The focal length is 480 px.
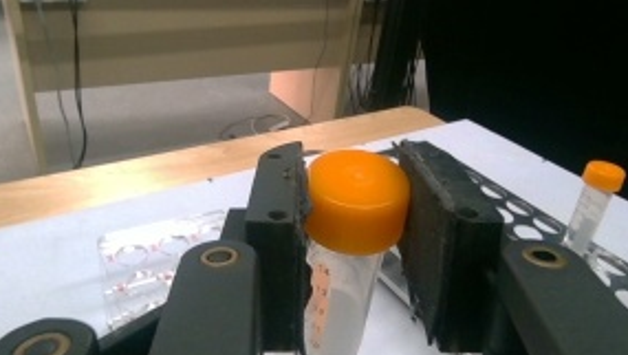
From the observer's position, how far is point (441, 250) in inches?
3.05

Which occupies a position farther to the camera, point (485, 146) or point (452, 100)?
point (452, 100)

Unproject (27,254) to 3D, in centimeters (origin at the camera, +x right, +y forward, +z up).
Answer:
(-21.4, 34.8, -5.8)

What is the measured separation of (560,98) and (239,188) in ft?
3.413

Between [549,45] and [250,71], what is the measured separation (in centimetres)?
96.9

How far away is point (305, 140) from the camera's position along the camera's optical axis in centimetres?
59.8

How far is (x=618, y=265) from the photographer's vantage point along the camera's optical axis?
30.7 centimetres

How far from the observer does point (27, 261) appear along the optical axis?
0.342 metres

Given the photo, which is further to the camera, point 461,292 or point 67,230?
point 67,230

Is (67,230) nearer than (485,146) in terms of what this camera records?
Yes

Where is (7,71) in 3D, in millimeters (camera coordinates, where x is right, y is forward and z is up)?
(-1576, 2389, 544)

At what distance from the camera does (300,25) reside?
1.725 meters

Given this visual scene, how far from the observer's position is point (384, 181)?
0.328 ft

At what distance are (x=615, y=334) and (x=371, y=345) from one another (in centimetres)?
28.1

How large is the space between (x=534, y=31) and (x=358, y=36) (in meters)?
0.748

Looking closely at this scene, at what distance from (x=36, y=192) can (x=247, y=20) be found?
1.300m

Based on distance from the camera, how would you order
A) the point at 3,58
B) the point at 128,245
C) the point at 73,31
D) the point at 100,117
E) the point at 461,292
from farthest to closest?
the point at 3,58
the point at 100,117
the point at 73,31
the point at 128,245
the point at 461,292

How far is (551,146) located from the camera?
1.257m

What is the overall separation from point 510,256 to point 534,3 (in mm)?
1335

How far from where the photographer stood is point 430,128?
63.8 cm

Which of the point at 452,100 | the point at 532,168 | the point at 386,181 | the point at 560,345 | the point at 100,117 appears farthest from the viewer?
the point at 100,117

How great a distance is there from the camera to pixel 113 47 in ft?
4.735

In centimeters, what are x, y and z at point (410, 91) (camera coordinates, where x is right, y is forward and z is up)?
(33.4, 166.2, 29.7)
